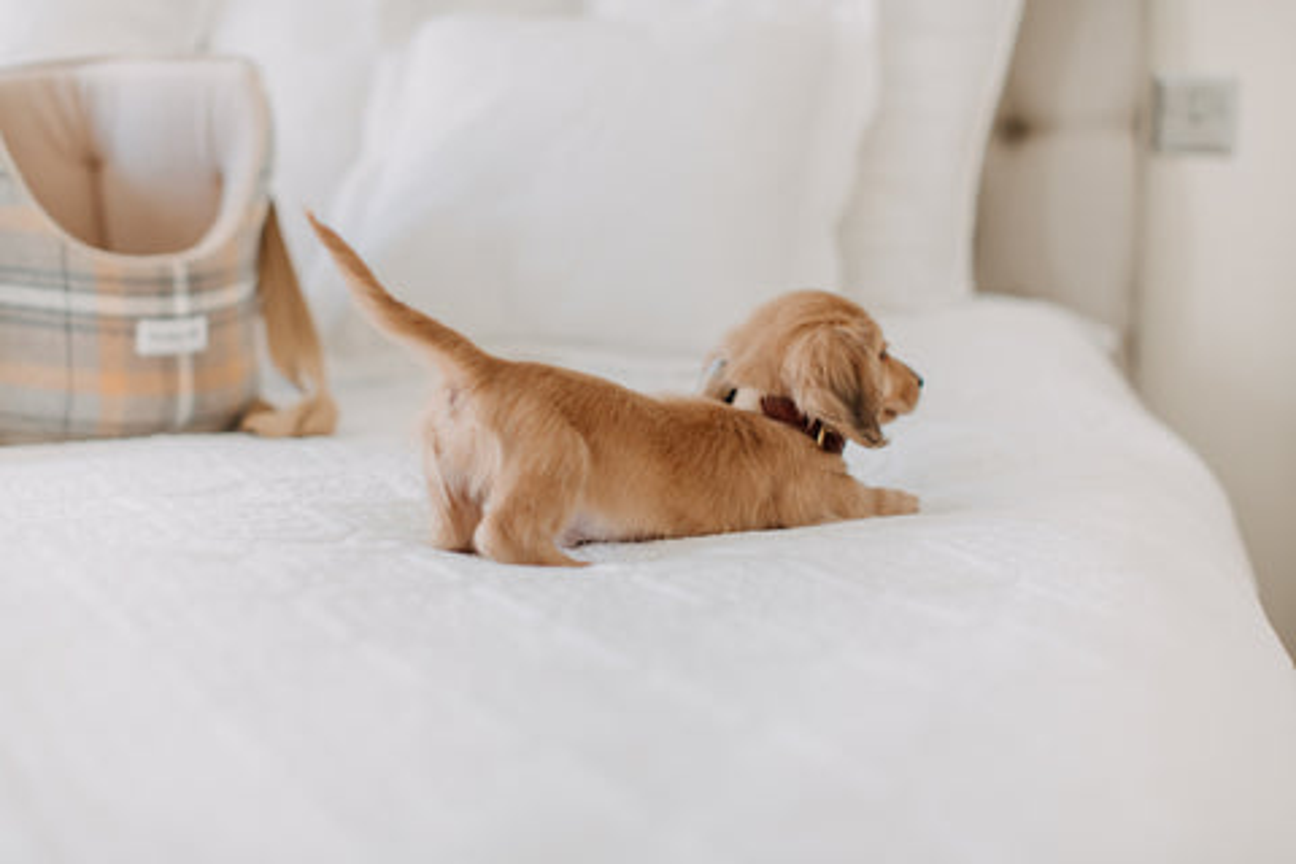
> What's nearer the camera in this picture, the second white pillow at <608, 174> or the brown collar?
The brown collar
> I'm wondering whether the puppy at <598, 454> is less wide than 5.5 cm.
No
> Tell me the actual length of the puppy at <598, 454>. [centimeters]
Approx. 38.9 cm
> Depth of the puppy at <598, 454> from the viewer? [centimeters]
Approx. 105.8 cm
